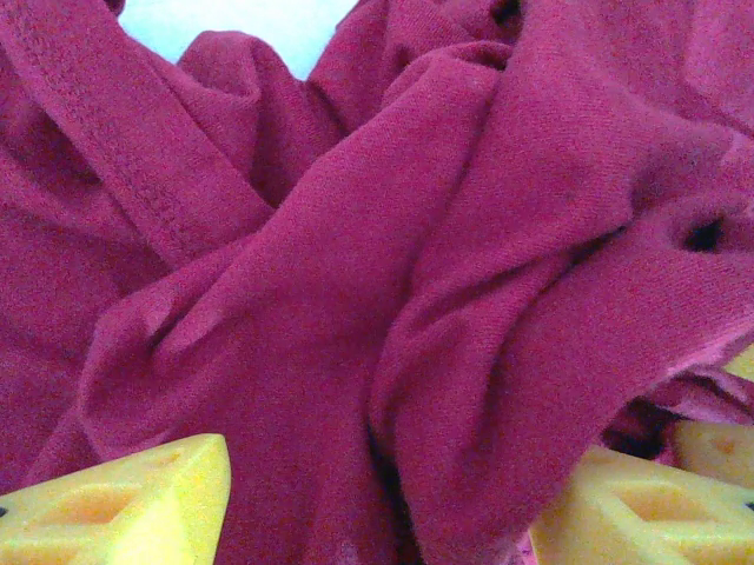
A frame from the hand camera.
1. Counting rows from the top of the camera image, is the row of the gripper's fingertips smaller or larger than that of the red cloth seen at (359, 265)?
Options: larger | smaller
larger
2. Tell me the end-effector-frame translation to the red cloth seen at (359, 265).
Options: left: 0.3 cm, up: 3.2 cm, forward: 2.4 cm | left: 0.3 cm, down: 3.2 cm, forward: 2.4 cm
left: 0.3 cm, up: 3.2 cm, forward: 2.4 cm
